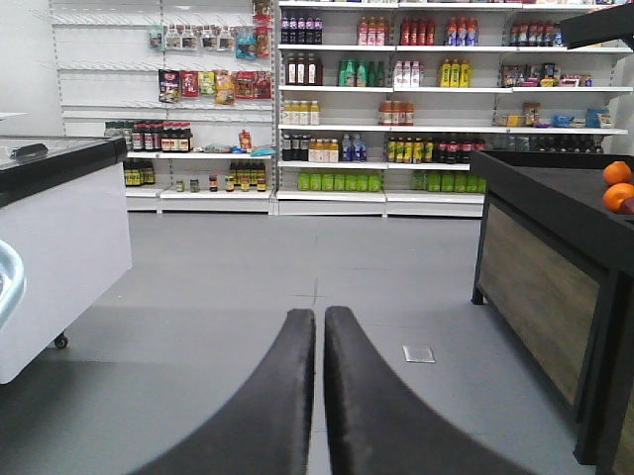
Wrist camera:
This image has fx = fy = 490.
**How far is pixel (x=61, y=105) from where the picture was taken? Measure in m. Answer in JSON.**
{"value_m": 4.157}

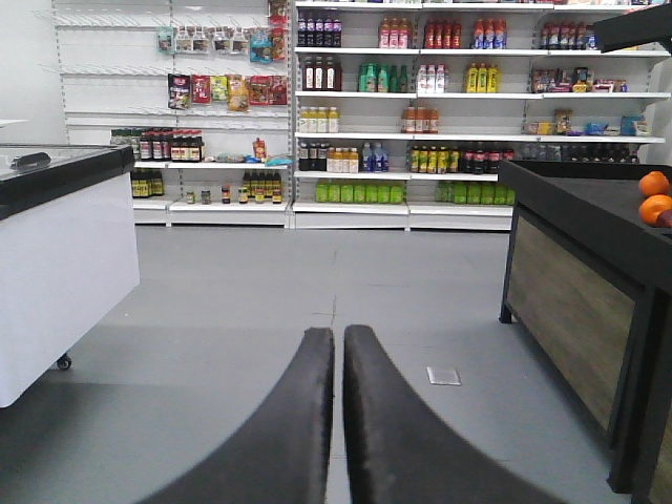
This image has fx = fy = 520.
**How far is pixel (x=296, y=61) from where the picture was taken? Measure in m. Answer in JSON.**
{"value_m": 3.980}

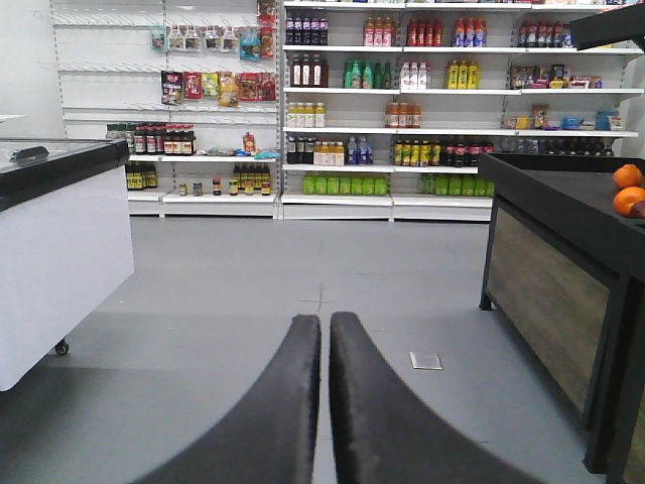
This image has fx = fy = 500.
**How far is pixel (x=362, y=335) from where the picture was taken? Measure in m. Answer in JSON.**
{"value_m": 0.103}

